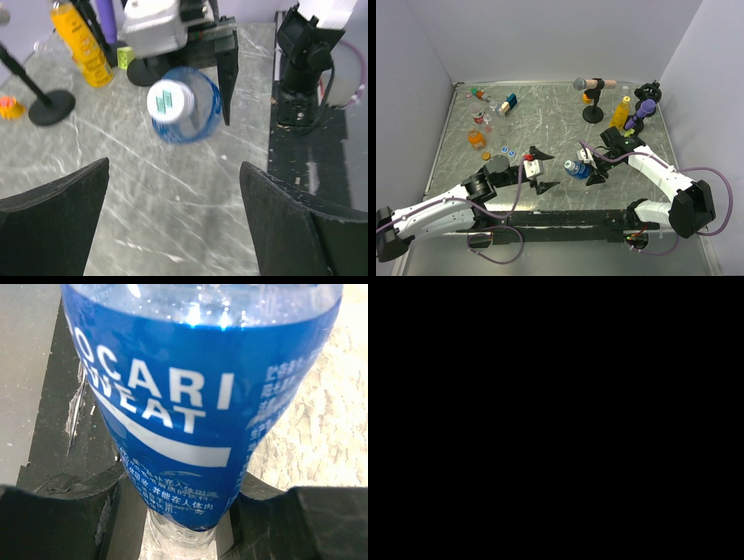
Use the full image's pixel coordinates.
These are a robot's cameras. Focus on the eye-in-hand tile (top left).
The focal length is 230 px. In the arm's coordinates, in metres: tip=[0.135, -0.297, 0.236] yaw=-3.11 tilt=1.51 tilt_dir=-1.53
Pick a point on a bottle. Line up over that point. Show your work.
Bottle: at (198, 118)
Going straight down, the gripper lands at: (204, 240)
Offset right in the picture: about 0.017 m, after correcting for the viewing angle (in raw pixels, the point is left of the landing spot)
Offset up in the picture: about 0.051 m
Picture right, in the arm's axes = (cos(yaw), sin(yaw)) = (cos(-3.11), sin(-3.11)) = (-1.000, -0.032)
Picture up, in the arm's axes = (-sin(yaw), cos(yaw)) = (0.032, -1.000)
Move = offset right * picture right + offset up * picture up = 0.017 * (-1.000, -0.032) + 0.051 * (0.032, -1.000) = (-0.015, -0.052) m
Target = tip + move = (0.135, -0.297) + (-0.015, -0.052) = (0.120, -0.349) m
Length of the move = sqrt((-0.015)^2 + (-0.052)^2) = 0.054 m
Lined up before moving (within 0.02 m)? 0.054 >= 0.02, so no
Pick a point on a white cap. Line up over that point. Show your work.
White cap: at (168, 101)
Going straight down, the gripper lands at: (204, 240)
Offset right in the picture: about -0.002 m
Offset up in the picture: about 0.042 m
Picture right, in the arm's axes = (cos(yaw), sin(yaw)) = (cos(-3.11), sin(-3.11)) = (-1.000, -0.032)
Picture up, in the arm's axes = (-sin(yaw), cos(yaw)) = (0.032, -1.000)
Move = offset right * picture right + offset up * picture up = -0.002 * (-1.000, -0.032) + 0.042 * (0.032, -1.000) = (0.003, -0.042) m
Target = tip + move = (0.135, -0.297) + (0.003, -0.042) = (0.138, -0.339) m
Length of the move = sqrt(0.003^2 + (-0.042)^2) = 0.042 m
Lined up before moving (within 0.02 m)? 0.042 >= 0.02, so no
